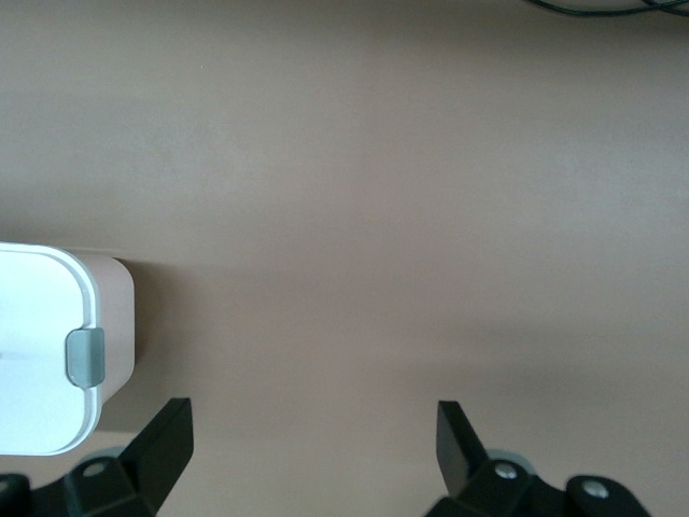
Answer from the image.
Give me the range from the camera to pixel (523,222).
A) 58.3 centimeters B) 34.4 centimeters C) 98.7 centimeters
A
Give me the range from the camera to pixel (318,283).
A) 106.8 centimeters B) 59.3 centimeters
B
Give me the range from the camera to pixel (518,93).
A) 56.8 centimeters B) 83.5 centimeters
A
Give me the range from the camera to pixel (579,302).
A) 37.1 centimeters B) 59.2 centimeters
B
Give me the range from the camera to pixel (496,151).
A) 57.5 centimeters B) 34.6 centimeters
A
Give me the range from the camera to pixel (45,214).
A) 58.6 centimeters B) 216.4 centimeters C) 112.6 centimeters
A
